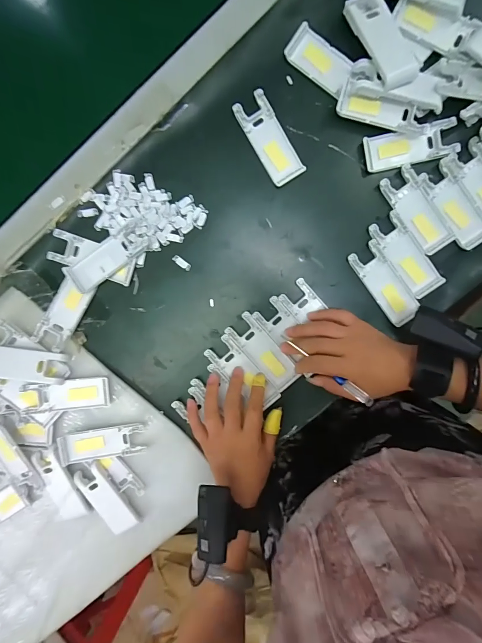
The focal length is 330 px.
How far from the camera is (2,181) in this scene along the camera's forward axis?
37.13 inches

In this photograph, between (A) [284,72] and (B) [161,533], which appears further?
(B) [161,533]

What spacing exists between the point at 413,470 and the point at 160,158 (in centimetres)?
44.9

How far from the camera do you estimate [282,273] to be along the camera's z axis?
41.6 cm

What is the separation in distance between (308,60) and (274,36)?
1.81 inches

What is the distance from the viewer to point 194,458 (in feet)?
1.464

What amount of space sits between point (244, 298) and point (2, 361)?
1.010ft

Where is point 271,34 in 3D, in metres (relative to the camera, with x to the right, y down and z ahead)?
(0.034, -0.324, 0.375)

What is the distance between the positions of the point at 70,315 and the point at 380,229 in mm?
402

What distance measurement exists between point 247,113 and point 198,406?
363 mm

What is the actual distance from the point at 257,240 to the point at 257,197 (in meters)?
0.051

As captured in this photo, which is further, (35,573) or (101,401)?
(35,573)

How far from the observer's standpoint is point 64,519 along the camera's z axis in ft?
1.461

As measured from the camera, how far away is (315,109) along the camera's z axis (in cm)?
39.7

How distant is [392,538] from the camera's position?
0.796 ft

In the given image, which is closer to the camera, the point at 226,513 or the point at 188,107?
the point at 226,513

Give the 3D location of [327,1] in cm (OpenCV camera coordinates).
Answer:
(9.6, -35.7, 37.1)

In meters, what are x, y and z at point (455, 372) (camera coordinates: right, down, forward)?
(0.224, 0.053, 0.348)

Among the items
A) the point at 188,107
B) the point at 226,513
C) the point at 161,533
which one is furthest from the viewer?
the point at 161,533

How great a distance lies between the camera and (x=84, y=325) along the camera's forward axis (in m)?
0.431

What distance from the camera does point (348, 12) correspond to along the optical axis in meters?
0.365

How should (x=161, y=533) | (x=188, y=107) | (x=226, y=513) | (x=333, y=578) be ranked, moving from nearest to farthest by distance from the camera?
1. (x=333, y=578)
2. (x=226, y=513)
3. (x=188, y=107)
4. (x=161, y=533)

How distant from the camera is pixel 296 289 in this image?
415 mm
